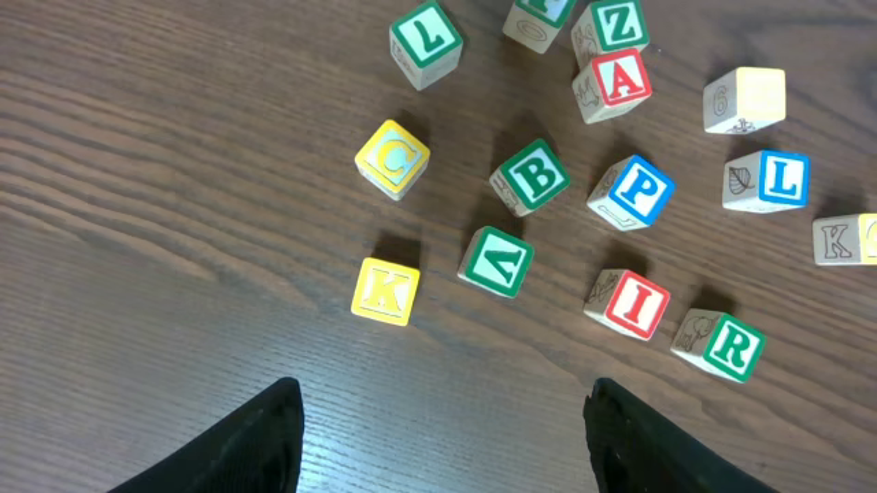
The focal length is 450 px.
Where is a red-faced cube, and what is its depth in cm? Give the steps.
Location: (625, 306)
Endpoints: (593, 286), (659, 319)
Apparent size = sqrt((659 - 593)^2 + (319 - 286)^2) = 74 px
True size ≈ 3.9 cm
Distance = focal length * true size / apparent size = 450 * 3.9 / 74 = 23.7 cm
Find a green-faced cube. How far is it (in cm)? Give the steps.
Location: (498, 259)
Endpoints: (467, 248), (525, 274)
Apparent size = sqrt((525 - 467)^2 + (274 - 248)^2) = 64 px
True size ≈ 3.3 cm
Distance = focal length * true size / apparent size = 450 * 3.3 / 64 = 23.2 cm
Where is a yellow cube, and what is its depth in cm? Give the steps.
Location: (388, 281)
Endpoints: (378, 319), (392, 263)
Apparent size = sqrt((392 - 378)^2 + (319 - 263)^2) = 58 px
True size ≈ 3.0 cm
Distance = focal length * true size / apparent size = 450 * 3.0 / 58 = 23.3 cm
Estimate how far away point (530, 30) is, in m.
0.26
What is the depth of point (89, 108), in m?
0.25
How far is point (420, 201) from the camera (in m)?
0.27
